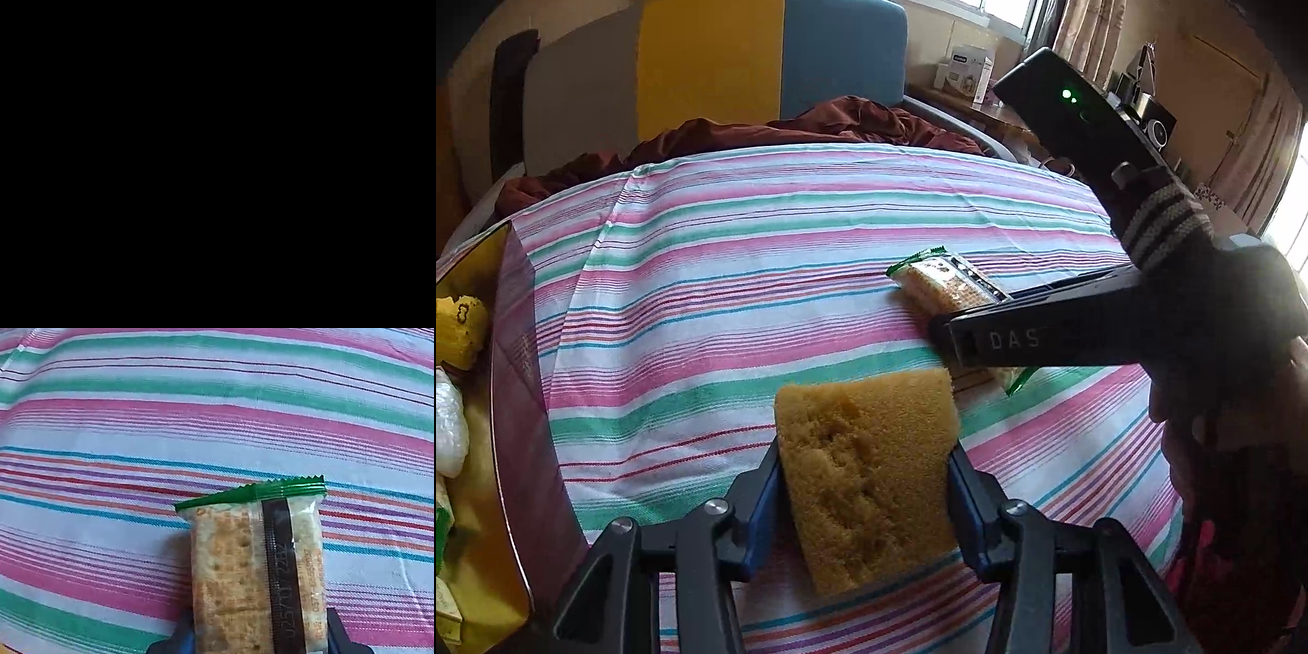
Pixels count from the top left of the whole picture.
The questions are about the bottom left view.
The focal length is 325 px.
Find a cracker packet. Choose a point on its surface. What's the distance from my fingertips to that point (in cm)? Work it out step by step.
Where the fingertips would meet: at (259, 621), depth ≈ 12.9 cm
Cracker packet: at (259, 622), depth ≈ 9.9 cm
Ahead = object depth - fingertip depth = 9.9 - 12.9 = -3.0 cm
Right of the fingertips ≈ 0.0 cm
Down from the fingertips ≈ -0.8 cm
Distance = √(ahead² + right² + down²) = √((-3.0)² + 0.0² + (-0.8)²) = 3.1 cm
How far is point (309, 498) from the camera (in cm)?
12.0
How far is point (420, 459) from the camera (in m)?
0.151
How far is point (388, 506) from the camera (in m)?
0.140
